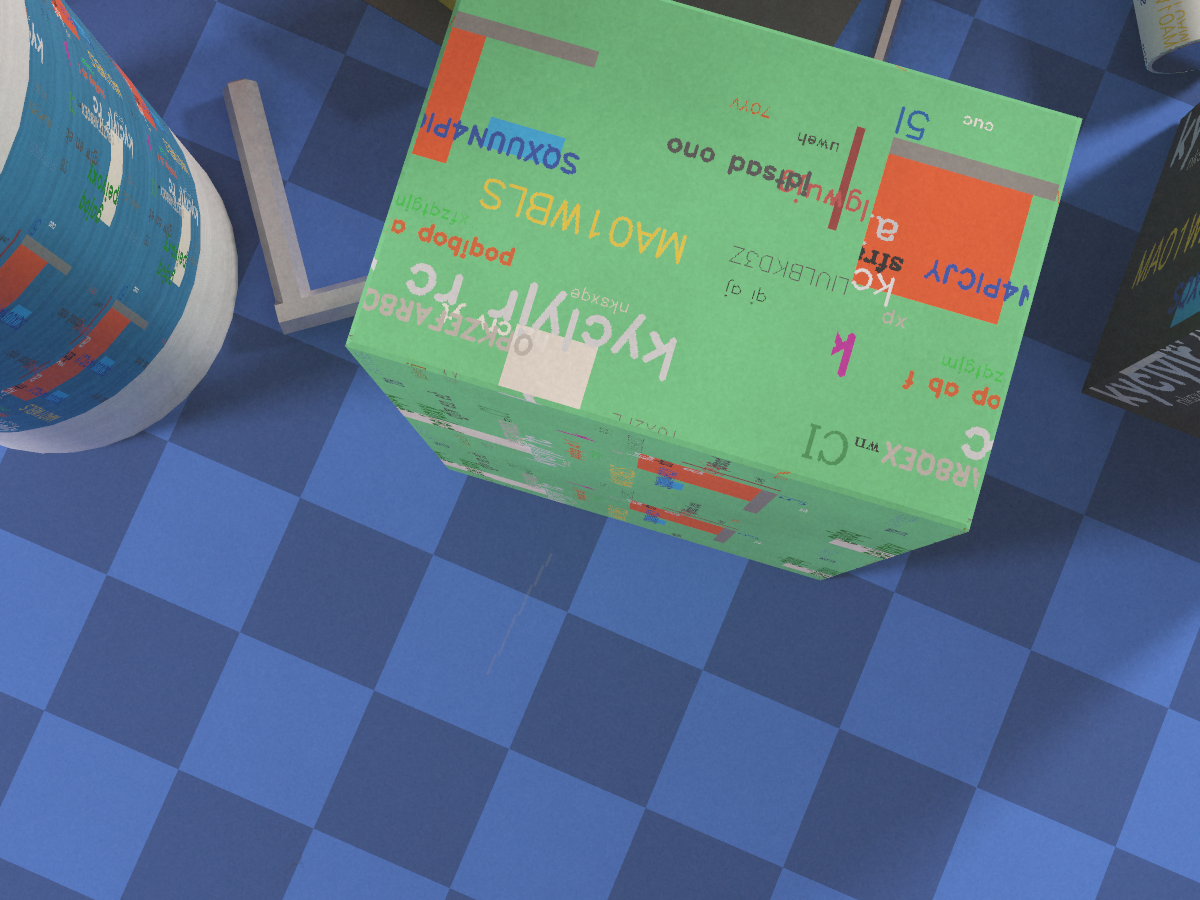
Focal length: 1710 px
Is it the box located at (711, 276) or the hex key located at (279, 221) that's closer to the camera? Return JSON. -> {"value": "box"}
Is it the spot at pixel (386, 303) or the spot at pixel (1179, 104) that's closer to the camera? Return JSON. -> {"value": "spot at pixel (386, 303)"}
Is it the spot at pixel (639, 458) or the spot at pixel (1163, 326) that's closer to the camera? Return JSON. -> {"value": "spot at pixel (639, 458)"}
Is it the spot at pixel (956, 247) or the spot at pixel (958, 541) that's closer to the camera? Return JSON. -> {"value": "spot at pixel (956, 247)"}
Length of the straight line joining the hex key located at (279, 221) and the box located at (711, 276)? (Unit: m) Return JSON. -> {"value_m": 0.194}
